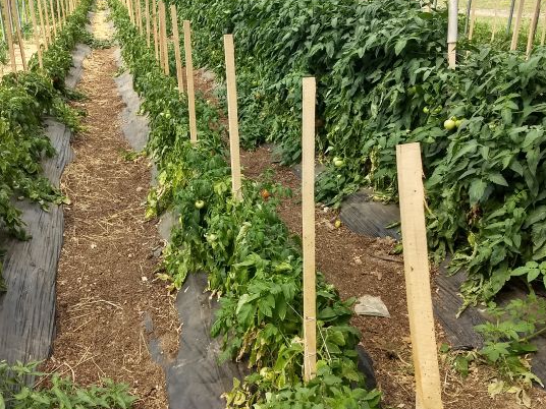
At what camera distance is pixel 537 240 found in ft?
9.86

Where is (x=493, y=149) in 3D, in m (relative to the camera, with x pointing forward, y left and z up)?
(3.23, -1.33, 0.34)

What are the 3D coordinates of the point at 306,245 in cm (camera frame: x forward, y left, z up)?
(216, -13, -17)

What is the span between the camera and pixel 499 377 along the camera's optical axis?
114 inches

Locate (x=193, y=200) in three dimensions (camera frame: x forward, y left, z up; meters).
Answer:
(3.60, 0.56, 0.02)

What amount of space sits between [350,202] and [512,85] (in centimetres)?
183

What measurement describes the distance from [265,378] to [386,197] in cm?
248

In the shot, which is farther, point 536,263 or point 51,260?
point 51,260

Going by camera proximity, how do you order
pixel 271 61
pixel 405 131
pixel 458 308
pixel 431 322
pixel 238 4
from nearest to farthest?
pixel 431 322 < pixel 458 308 < pixel 405 131 < pixel 271 61 < pixel 238 4

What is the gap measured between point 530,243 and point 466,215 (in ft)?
1.65

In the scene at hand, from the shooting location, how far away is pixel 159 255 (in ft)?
14.6

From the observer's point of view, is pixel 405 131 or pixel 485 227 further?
pixel 405 131

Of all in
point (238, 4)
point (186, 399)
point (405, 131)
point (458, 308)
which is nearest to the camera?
point (186, 399)

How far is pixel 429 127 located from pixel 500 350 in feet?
5.55

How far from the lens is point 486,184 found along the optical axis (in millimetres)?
3217

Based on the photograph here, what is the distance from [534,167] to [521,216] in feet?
0.98

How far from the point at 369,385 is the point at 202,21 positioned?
871 cm

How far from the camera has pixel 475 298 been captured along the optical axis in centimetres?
332

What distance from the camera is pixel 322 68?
555cm

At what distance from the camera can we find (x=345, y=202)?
483 centimetres

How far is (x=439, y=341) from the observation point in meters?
3.29

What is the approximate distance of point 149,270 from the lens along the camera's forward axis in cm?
433

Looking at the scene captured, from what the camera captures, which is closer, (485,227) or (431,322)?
(431,322)
